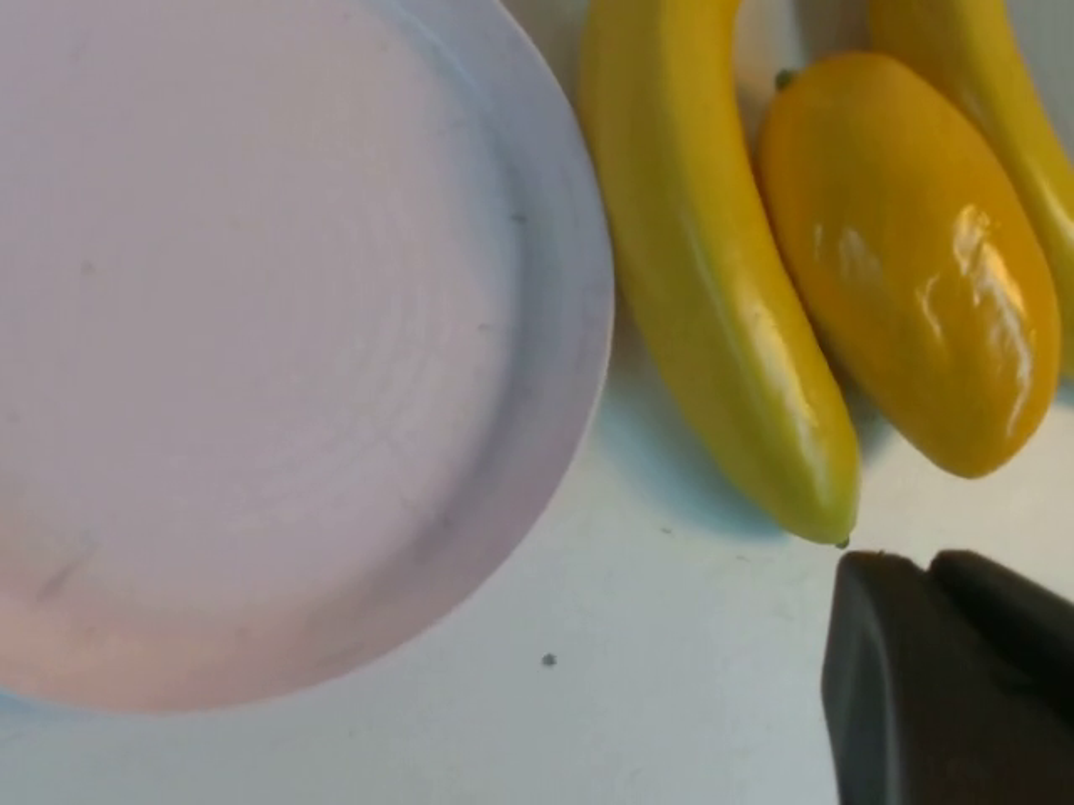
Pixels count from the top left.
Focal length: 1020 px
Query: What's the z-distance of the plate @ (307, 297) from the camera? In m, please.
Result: Roughly 0.246 metres
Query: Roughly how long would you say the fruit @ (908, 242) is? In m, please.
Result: Roughly 0.111 metres
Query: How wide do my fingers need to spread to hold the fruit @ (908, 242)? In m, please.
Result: Roughly 0.057 metres
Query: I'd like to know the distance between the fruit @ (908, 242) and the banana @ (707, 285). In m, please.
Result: Roughly 0.049 metres
